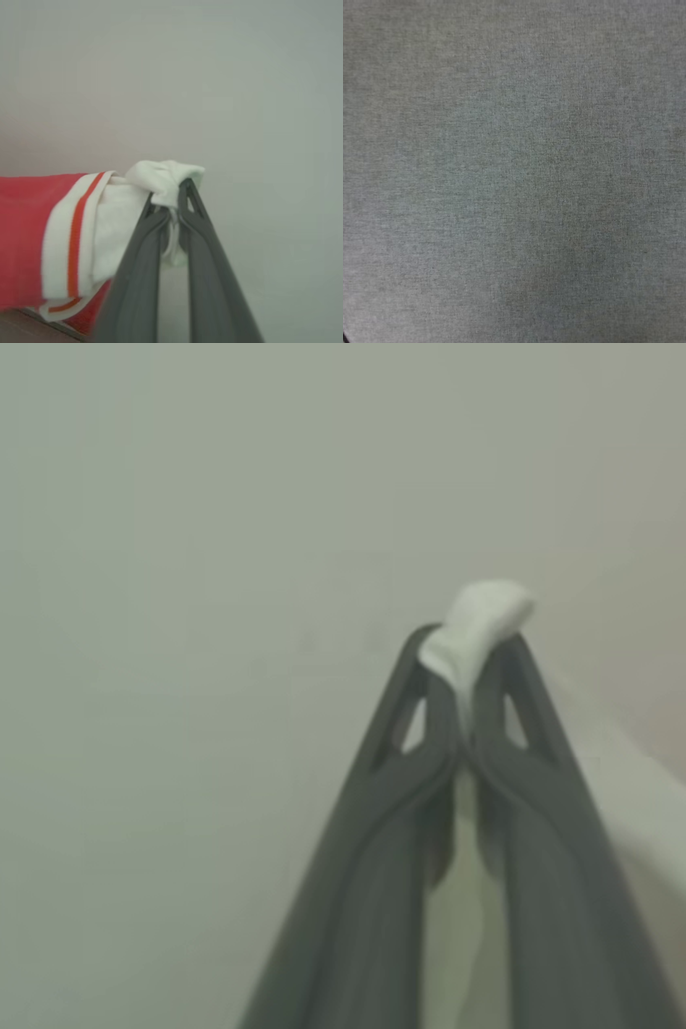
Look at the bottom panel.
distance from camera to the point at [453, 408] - 268 millimetres
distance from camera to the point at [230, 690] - 301 millimetres
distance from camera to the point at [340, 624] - 293 millimetres
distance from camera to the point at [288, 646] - 296 millimetres
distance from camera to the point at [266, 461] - 276 millimetres
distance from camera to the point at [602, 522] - 278 millimetres
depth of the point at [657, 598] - 286 millimetres
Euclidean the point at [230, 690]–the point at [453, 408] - 129 millimetres
